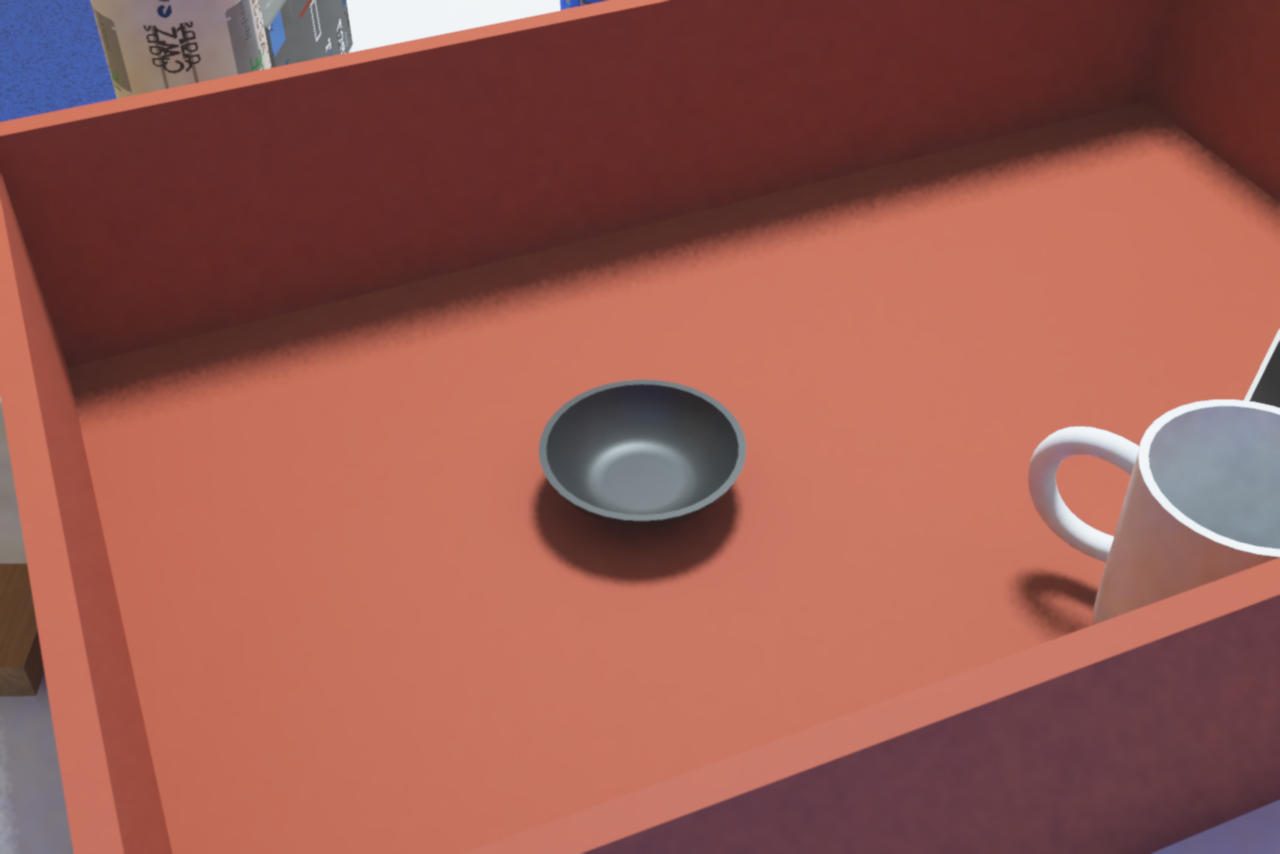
Operator: The bowl near (642, 453) or pixel (1153, 449): which one is nearer the camera? Tell me briefly.
Robot: Of the bowl near (642, 453) and pixel (1153, 449), the lower depth value goes to pixel (1153, 449).
Operator: Using depth, how far is the bowl near (642, 453) from pixel (81, 580)? Tell me briefly.
Robot: The vector from the bowl near (642, 453) to pixel (81, 580) has a length of 243 millimeters.
Operator: Checking: how far is pixel (1202, 624) from my camera right now? Tell me briefly.
Robot: The distance between the lens and pixel (1202, 624) is 401 millimeters.
Operator: Please report the distance between the lens and pixel (737, 387). Tell me briefly.
Robot: The distance between the lens and pixel (737, 387) is 655 millimeters.
Operator: Pixel (1008, 683) or pixel (1086, 596): which one is nearer the camera? Tell me briefly.
Robot: Comparing how far pixel (1008, 683) and pixel (1086, 596) are from the camera, the nearer is pixel (1008, 683).
Operator: Tell me if pixel (81, 580) is beyond 220 millimeters from the camera.
Robot: Yes
